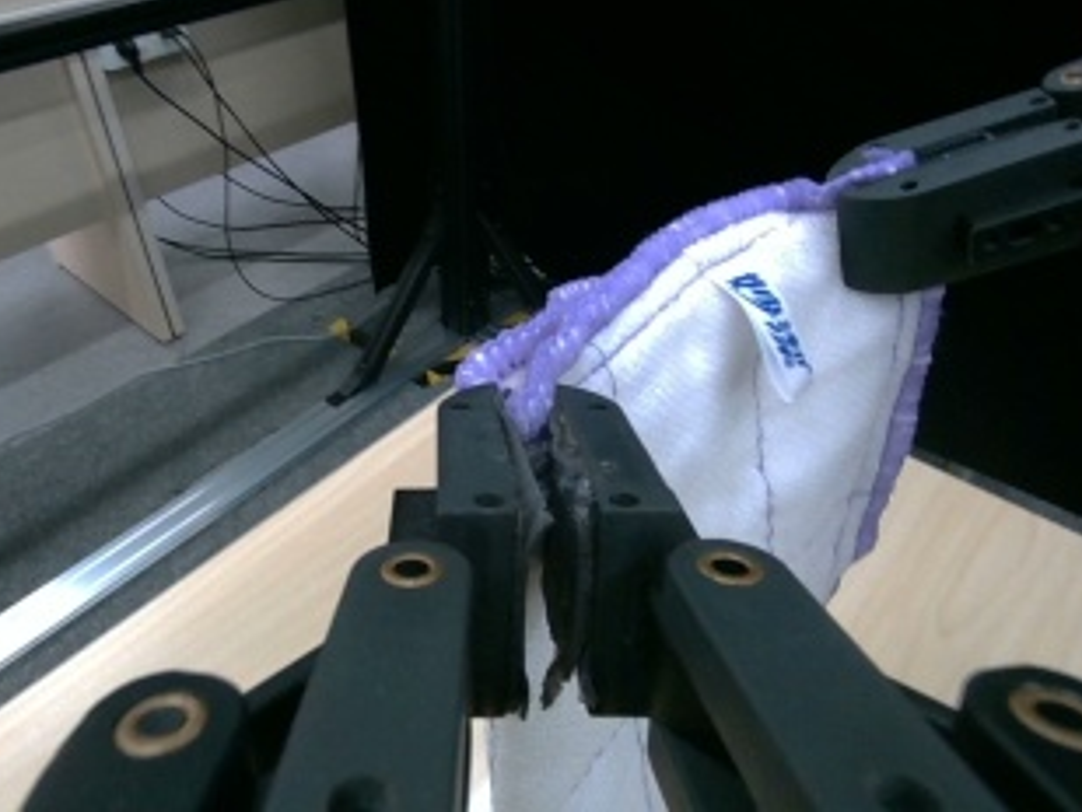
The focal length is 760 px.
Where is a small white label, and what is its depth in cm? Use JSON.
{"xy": [737, 278], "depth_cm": 14.3}
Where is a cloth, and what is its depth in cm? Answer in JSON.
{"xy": [758, 365], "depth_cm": 14.5}
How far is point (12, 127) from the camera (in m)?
1.28
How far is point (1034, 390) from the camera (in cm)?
94.6
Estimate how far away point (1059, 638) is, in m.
0.41
